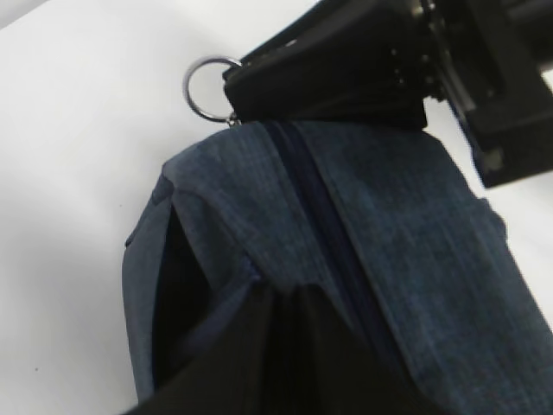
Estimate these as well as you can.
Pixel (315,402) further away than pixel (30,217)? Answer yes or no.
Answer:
no
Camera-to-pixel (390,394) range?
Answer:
2.6 in
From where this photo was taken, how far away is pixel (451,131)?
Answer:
14.5 in
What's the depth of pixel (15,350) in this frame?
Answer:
10.9 in
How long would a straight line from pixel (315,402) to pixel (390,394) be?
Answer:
0.5 in
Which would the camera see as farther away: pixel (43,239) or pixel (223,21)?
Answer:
pixel (223,21)
